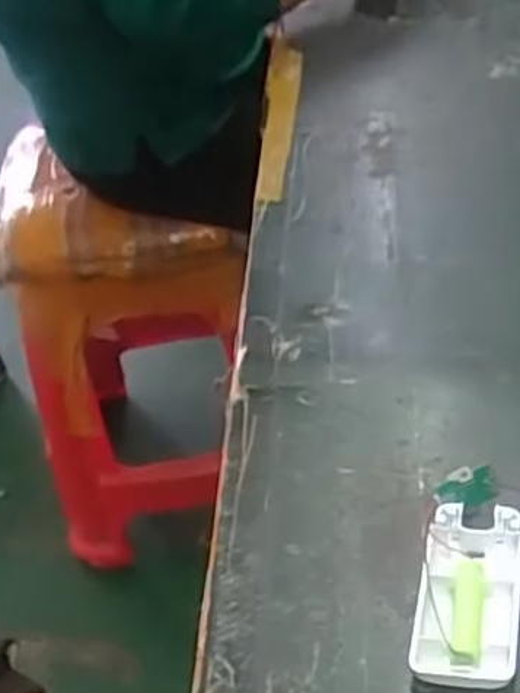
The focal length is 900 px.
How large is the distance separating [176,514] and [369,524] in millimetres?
898

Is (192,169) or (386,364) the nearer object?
(386,364)

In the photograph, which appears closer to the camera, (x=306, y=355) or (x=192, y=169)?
(x=306, y=355)

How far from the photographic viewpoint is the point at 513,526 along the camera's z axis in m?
0.410

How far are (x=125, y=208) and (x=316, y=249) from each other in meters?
0.490

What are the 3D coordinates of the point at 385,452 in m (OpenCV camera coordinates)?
(0.066, 0.056, 0.472)

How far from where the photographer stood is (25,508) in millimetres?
1540

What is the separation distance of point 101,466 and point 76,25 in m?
0.572

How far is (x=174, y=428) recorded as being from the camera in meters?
1.640

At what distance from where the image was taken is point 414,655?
0.360 m

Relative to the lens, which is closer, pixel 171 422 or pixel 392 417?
pixel 392 417

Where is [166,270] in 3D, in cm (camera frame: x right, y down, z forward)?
(-10.4, -8.3, 108.4)

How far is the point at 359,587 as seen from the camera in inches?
16.16

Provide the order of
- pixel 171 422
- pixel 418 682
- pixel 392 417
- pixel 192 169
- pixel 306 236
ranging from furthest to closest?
pixel 171 422 > pixel 192 169 > pixel 306 236 > pixel 392 417 > pixel 418 682

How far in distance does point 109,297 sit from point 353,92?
1.301 feet

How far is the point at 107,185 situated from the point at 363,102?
357 mm

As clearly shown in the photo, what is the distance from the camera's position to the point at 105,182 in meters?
1.053

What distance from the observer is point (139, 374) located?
1.616 m

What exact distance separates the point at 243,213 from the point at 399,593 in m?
0.678

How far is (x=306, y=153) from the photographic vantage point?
72.3 cm

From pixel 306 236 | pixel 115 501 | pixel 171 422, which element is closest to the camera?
pixel 306 236

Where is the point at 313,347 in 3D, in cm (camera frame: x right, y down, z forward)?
(3.3, 0.1, 54.9)

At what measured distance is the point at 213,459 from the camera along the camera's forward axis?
47.76 inches
